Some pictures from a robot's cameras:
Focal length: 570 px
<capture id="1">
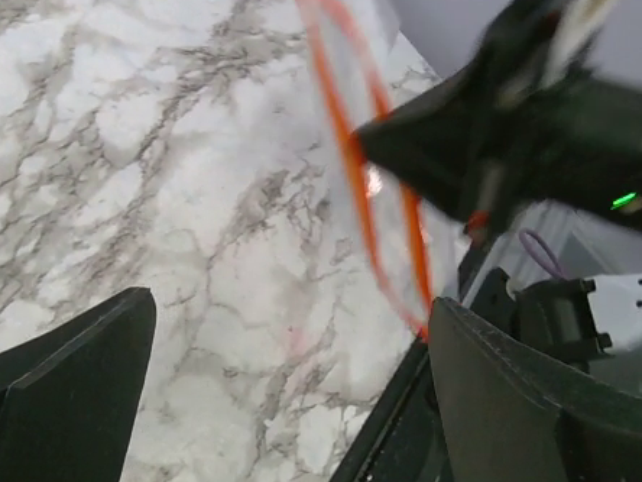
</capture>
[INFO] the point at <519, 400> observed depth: 3.3 inches
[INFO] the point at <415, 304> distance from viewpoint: 23.0 inches
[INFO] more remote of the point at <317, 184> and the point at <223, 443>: the point at <317, 184>
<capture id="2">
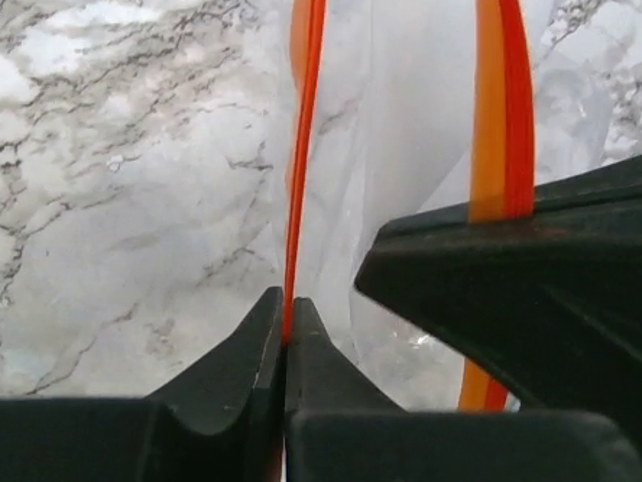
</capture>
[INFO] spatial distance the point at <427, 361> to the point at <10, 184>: 8.7 inches
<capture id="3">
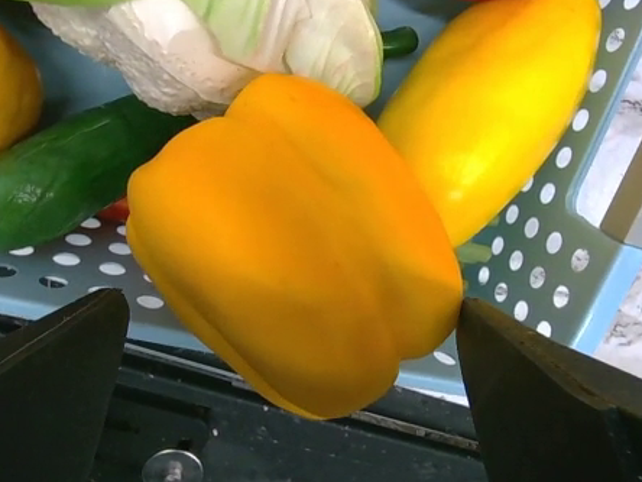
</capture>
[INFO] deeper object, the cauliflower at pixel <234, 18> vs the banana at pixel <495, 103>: the banana
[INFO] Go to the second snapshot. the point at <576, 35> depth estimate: 14.9 inches
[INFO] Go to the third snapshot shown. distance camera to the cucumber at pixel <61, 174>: 6.5 inches
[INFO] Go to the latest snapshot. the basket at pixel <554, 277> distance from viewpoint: 8.1 inches
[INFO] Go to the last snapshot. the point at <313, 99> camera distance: 5.2 inches
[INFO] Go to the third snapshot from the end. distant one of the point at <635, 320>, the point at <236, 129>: the point at <236, 129>
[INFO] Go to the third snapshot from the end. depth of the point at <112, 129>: 18.4 inches
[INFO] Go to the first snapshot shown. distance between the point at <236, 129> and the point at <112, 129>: 4.6 inches
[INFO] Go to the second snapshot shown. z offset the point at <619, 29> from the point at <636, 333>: 12.2 inches
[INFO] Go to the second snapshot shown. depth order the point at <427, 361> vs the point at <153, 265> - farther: the point at <427, 361>
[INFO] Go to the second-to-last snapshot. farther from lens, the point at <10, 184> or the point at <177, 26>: the point at <177, 26>
